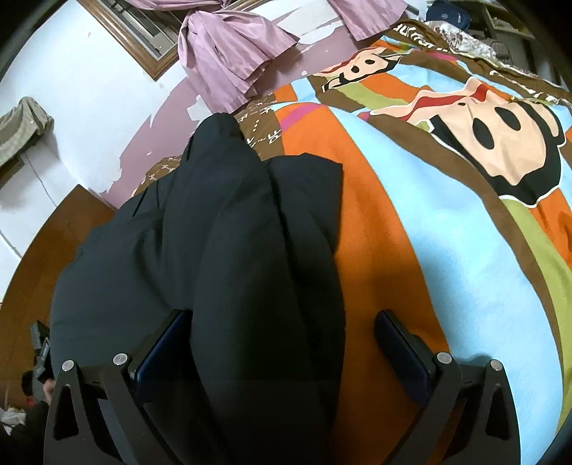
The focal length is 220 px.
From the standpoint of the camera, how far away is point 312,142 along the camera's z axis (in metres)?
0.206

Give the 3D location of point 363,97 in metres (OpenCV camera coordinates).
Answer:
(0.193, -0.359, 0.399)

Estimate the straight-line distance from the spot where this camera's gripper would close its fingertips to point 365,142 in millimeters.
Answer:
151

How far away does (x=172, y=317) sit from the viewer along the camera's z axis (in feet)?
0.312

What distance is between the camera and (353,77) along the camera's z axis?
50.3 cm

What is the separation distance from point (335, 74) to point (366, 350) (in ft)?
2.760

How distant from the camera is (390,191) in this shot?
0.409ft

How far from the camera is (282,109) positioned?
0.986ft

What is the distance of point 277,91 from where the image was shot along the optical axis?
2.131ft

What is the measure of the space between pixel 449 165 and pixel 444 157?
12mm

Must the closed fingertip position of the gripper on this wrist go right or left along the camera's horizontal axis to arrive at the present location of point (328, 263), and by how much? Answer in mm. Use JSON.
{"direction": "right", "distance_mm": 23}

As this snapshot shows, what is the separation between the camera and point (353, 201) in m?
0.138

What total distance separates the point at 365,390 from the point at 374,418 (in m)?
0.016

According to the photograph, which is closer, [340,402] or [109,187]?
[340,402]

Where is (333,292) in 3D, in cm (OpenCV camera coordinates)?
(2.6, 2.2, 10.8)

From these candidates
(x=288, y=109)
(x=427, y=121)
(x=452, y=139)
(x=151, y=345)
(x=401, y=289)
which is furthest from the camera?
(x=288, y=109)

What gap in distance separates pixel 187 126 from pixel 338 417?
1206mm

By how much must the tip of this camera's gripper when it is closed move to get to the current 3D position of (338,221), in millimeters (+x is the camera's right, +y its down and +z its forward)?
(34, -54, 4)

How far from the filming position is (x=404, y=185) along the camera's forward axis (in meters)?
0.121

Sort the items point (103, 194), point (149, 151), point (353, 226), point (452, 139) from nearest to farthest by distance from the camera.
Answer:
point (353, 226)
point (452, 139)
point (149, 151)
point (103, 194)

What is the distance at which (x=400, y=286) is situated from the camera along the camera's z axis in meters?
0.096

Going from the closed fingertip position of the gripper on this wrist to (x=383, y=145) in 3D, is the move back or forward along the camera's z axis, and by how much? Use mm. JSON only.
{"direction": "forward", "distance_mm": 21}

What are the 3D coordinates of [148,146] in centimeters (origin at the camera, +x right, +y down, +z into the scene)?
(-74.3, -57.4, 95.2)

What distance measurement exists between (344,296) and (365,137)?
0.467 ft

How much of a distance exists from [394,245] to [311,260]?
46 mm

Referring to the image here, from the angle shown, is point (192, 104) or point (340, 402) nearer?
point (340, 402)

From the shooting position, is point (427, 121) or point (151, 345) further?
point (427, 121)
